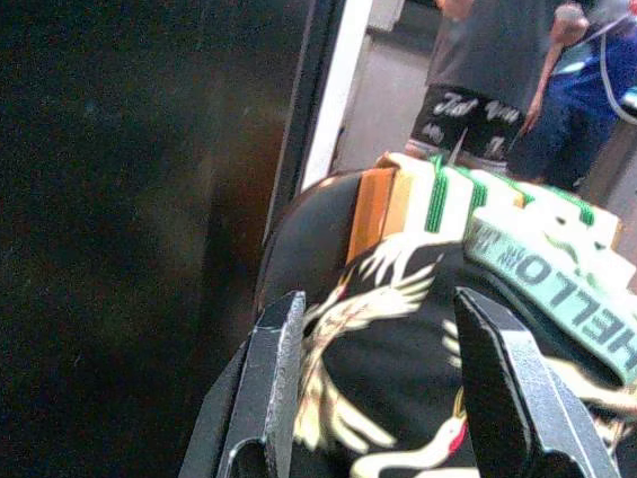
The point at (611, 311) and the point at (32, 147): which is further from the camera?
point at (611, 311)
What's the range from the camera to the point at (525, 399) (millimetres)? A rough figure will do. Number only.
72
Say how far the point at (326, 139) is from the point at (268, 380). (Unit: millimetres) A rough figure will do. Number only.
1014
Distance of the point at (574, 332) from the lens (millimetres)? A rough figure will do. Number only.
265
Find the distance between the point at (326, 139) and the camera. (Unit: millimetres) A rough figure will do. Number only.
1059
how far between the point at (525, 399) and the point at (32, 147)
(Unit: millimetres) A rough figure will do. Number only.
134
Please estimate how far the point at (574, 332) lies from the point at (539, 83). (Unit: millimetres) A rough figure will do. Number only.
1096
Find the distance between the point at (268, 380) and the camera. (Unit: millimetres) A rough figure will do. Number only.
78
